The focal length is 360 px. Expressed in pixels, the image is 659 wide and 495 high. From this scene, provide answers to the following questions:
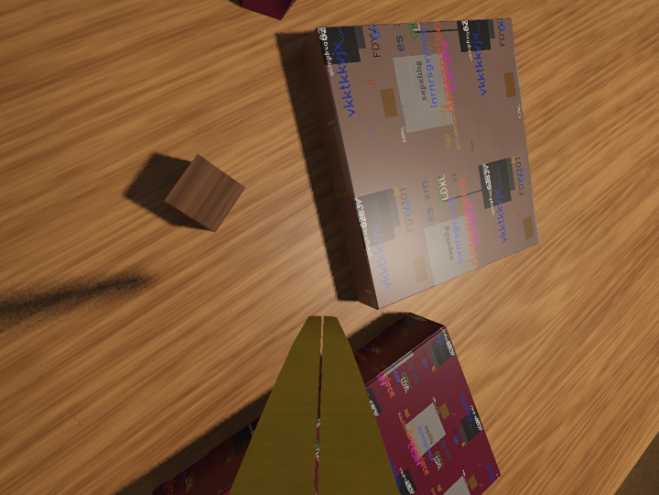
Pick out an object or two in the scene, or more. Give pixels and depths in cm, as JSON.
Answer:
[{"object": "block", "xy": [204, 193], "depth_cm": 16.6}, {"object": "box", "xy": [423, 149], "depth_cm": 21.7}, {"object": "book", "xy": [406, 415], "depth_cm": 21.2}]

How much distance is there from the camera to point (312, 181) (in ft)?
0.71

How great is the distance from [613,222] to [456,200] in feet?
0.74

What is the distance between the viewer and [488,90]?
0.773 ft

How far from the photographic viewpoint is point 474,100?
23.1cm

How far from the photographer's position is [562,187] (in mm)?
312

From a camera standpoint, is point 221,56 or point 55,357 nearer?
point 55,357

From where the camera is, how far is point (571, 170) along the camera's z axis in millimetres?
315

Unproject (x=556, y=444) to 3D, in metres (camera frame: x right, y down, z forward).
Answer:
(0.214, 0.184, 0.335)

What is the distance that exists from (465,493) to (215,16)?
326mm

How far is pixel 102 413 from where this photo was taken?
0.18 meters

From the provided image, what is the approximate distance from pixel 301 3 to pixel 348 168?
100mm

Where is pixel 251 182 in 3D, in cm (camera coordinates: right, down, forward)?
(-4.4, -3.6, 20.0)

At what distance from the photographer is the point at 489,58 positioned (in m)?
0.23

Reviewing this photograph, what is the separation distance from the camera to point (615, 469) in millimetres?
381

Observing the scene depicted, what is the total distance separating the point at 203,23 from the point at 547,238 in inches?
11.91
